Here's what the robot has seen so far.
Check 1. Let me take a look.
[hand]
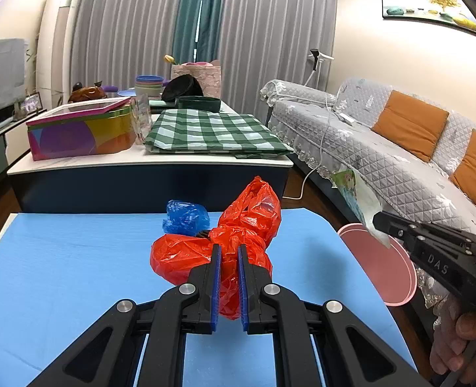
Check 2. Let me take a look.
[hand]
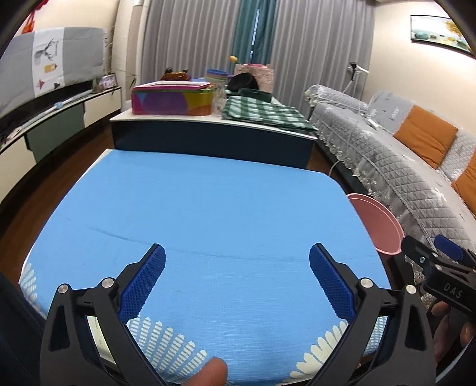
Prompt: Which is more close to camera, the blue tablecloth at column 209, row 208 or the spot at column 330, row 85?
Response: Going with the blue tablecloth at column 209, row 208.

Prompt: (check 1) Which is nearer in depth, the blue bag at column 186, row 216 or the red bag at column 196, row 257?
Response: The red bag is closer.

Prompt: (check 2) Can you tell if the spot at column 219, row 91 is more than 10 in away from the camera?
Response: yep

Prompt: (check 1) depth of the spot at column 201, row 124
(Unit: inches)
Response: The depth is 17.6 in.

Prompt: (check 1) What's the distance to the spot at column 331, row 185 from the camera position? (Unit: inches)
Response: Roughly 37.7 in from the viewpoint.

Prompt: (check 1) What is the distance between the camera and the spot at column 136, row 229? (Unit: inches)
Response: Maybe 11.7 in.

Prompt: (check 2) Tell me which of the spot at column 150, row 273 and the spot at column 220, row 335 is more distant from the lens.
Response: I'd go with the spot at column 220, row 335.

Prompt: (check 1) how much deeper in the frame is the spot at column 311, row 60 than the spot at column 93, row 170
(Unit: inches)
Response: Around 61.4 in deeper.

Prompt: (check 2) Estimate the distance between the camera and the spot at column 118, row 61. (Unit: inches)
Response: Estimated at 48.3 in.

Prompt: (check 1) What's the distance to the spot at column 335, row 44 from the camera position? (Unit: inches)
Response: 67.9 in from the camera.

